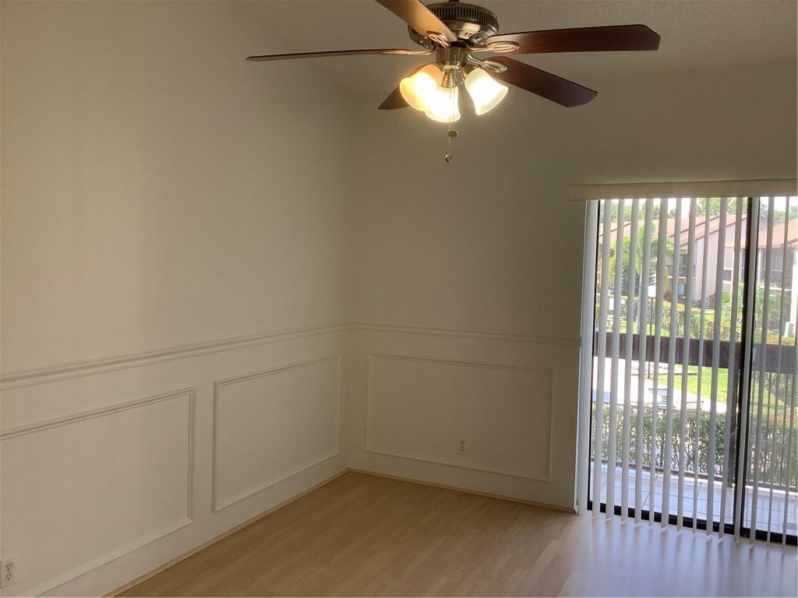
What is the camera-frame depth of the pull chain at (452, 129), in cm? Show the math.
Edge pixels: (457, 88), (447, 163)
Physical span across the view: about 24.0 cm
Span in pixels = sqrt((457 - 447)^2 + (163 - 88)^2) = 76 px
Focal length: about 710 px
Depth = focal length * physical span / span in pixels = 710 * 24.0 / 76 = 224.2 cm
